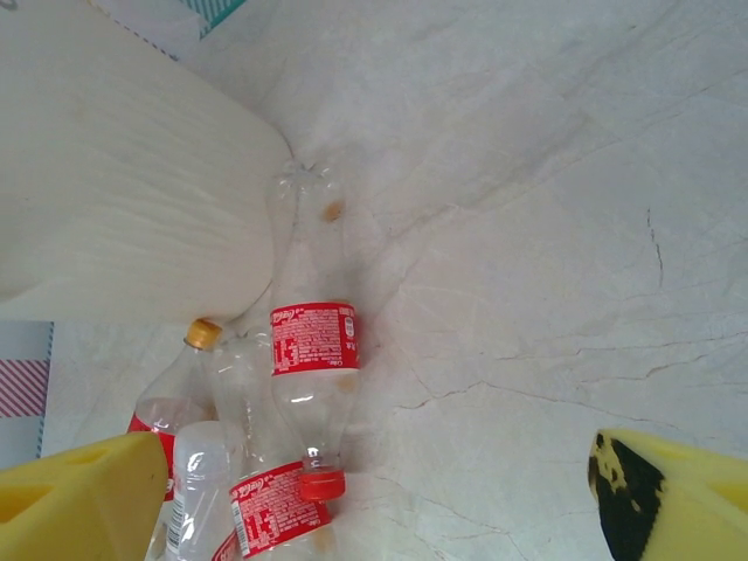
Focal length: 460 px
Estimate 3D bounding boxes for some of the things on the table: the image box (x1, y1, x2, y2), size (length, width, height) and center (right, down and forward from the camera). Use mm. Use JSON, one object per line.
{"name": "clear plastic bottle", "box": [268, 165, 359, 500], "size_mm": [267, 95, 61], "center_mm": [-58, 22, 351]}

